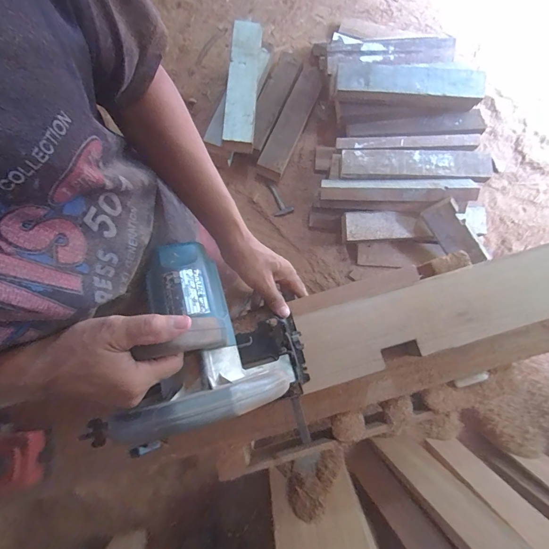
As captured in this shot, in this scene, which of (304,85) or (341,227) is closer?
(341,227)

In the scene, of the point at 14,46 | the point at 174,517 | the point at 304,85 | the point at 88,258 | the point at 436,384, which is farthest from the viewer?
the point at 304,85

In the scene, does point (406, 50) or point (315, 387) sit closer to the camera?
point (315, 387)

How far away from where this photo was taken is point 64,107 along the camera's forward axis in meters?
0.217

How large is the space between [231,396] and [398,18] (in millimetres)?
1924

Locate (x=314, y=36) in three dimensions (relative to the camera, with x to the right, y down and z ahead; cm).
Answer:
(18.5, -109.6, 147.9)

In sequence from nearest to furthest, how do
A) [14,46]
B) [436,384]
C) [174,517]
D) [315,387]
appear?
[14,46] < [315,387] < [436,384] < [174,517]

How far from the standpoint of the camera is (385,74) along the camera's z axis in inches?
46.41

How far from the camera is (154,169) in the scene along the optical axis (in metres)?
0.414

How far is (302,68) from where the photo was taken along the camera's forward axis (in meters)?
1.434

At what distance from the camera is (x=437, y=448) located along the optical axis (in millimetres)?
949

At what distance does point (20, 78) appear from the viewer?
187mm

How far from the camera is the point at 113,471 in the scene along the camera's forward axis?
1.037 meters

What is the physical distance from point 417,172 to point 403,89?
0.981 feet

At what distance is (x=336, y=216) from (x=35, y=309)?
3.827ft

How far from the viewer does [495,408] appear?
1.003 m

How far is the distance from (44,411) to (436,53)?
170.0cm

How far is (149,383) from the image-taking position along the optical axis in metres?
0.298

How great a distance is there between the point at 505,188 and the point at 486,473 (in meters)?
1.099

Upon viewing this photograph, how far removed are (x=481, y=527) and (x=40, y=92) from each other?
3.344ft

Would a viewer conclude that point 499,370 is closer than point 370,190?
Yes

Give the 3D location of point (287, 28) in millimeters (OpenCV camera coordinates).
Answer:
(64, -1170, 1530)

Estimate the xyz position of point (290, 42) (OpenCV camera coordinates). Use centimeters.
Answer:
(7.7, -109.1, 151.4)
